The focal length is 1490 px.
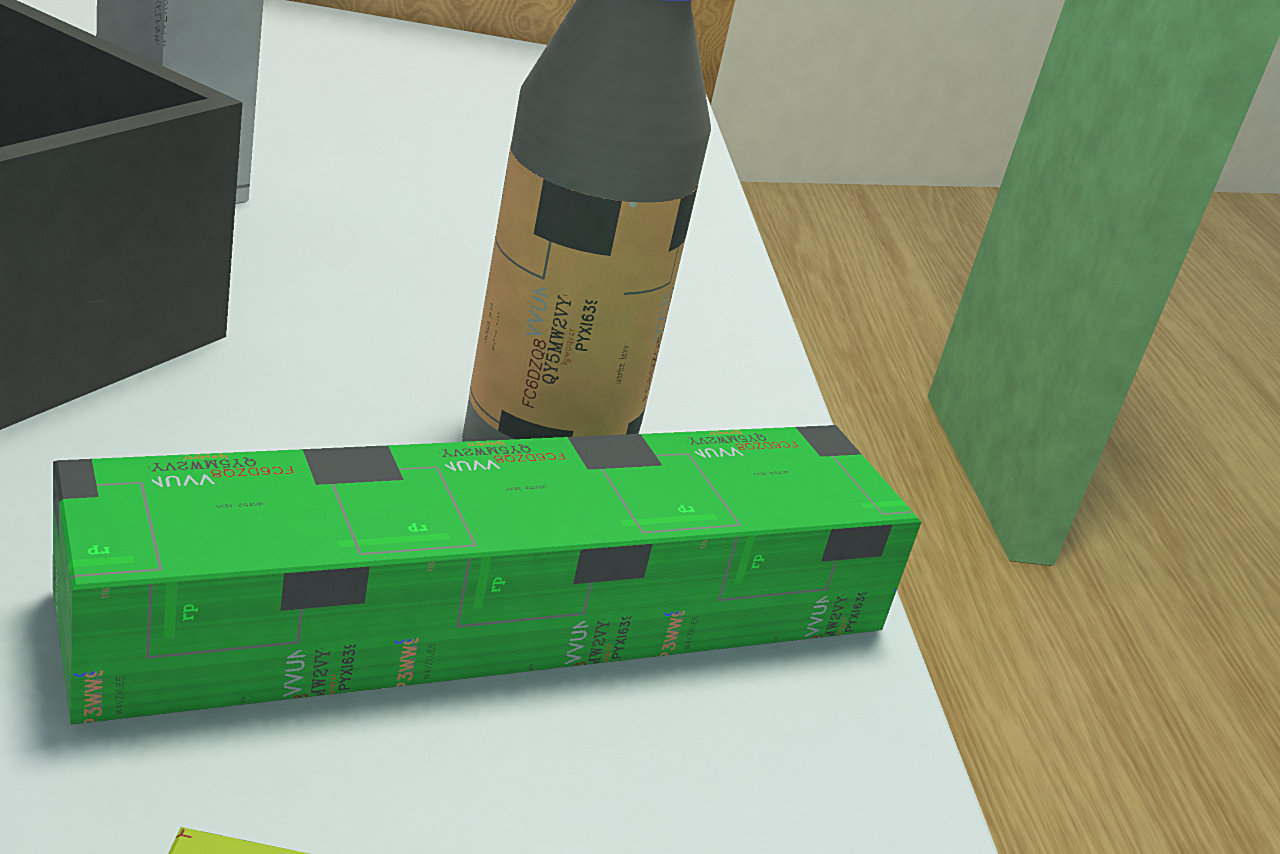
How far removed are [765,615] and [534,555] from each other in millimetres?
70

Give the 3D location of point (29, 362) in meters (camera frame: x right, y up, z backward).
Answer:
(-0.159, 0.017, -0.389)

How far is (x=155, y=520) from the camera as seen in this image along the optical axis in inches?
12.26

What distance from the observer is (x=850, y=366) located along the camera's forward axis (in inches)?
104.05

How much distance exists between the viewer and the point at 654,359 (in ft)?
1.352

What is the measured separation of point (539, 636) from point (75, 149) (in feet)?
0.551

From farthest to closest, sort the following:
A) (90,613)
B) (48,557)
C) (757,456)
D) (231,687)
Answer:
(757,456)
(48,557)
(231,687)
(90,613)

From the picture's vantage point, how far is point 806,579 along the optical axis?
14.54 inches

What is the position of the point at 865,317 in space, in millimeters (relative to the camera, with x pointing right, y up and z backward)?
(428, 208, -2834)

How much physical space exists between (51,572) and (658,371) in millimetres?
209

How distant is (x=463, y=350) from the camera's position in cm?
47.6

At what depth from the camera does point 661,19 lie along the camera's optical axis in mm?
360

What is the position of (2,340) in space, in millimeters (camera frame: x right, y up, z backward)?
(-161, 22, -377)

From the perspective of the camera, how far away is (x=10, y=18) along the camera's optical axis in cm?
44.4

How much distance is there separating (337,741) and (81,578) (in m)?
0.064

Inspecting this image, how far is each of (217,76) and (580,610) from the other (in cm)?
25.8

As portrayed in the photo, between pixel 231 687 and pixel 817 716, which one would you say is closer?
pixel 231 687

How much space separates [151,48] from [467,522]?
0.245 metres

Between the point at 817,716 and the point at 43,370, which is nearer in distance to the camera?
the point at 817,716

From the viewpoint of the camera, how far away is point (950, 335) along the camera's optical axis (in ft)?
8.281

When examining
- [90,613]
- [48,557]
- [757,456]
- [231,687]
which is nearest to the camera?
[90,613]

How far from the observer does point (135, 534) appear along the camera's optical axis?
1.005 feet

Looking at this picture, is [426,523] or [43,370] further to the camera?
[43,370]
